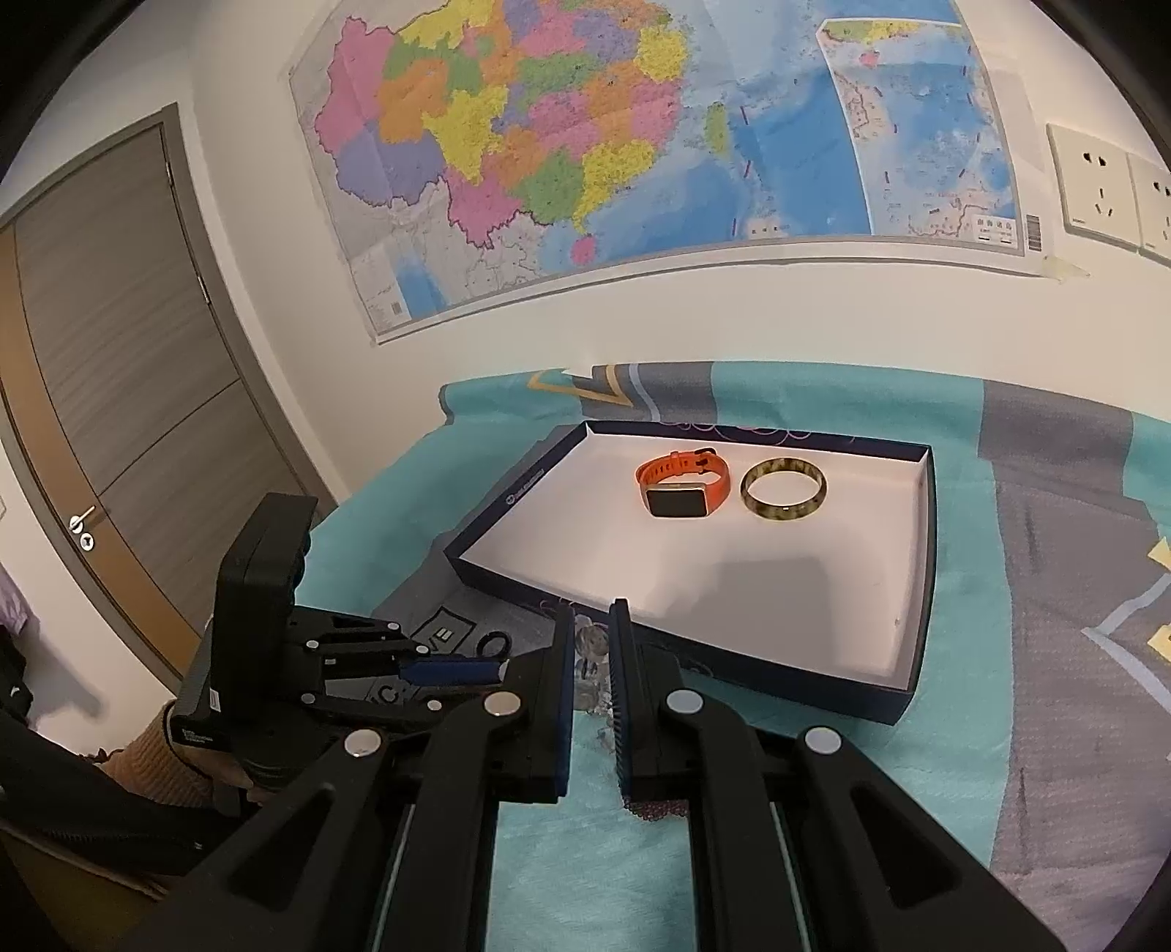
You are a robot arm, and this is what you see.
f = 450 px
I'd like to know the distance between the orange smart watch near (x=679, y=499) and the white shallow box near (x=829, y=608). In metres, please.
0.125

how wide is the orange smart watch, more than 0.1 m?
no

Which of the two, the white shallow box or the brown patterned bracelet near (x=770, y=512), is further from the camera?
brown patterned bracelet

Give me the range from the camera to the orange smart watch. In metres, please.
0.299

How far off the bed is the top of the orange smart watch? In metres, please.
0.025

